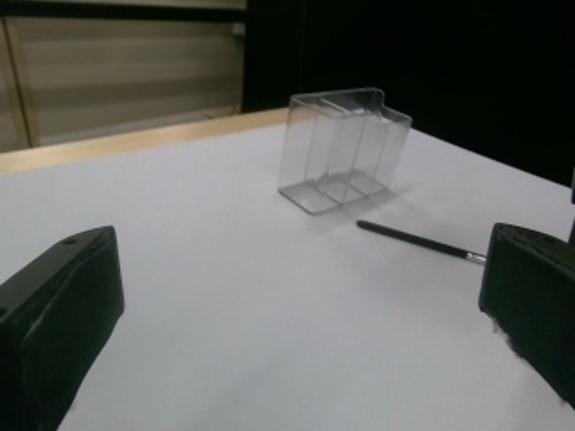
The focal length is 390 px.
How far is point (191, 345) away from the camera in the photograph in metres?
0.234

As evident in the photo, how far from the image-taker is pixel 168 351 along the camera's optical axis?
0.228 meters

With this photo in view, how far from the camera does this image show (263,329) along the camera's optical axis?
0.254m

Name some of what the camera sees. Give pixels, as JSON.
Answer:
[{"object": "clear container", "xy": [344, 148]}]

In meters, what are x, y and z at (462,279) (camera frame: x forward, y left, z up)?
(0.337, -0.147, -0.054)

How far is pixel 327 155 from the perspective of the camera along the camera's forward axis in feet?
1.151

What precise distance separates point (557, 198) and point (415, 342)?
1.197 feet

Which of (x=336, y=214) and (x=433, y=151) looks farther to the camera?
(x=433, y=151)

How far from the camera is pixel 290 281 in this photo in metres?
0.299

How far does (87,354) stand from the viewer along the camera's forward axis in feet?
0.239

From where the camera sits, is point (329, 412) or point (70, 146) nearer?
point (329, 412)

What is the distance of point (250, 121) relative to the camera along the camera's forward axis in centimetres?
64.8

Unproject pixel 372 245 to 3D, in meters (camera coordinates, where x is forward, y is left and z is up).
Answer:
(0.358, -0.077, -0.027)

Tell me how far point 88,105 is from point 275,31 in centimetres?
74.7

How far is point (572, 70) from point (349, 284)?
2.720ft

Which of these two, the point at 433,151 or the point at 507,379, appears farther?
the point at 433,151

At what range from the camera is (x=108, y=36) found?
1.347 m

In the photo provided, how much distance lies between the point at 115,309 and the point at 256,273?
21.6cm
